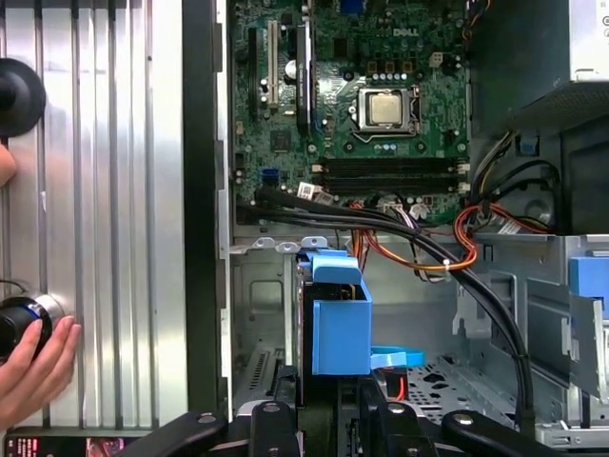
distance from camera to the spot at (363, 433)? Tell me briefly. From where the picture was taken, the spot at (363, 433) is about 12.4 cm away.
what's the real distance the spot at (544, 113) to the spot at (256, 230)
Tell me briefly. The real-world distance between the spot at (544, 113) and the spot at (256, 230) is approximately 28.7 cm.
How far back from the lens is the spot at (414, 149)? Tell me briefly. Relative to the camera, the spot at (414, 149) sits at a depth of 39.2 cm.
Tell me how far it is between the spot at (582, 145) and the spot at (481, 103). Tell me briefly. Between the spot at (582, 145) and the spot at (481, 103), the distance is 10.9 cm.
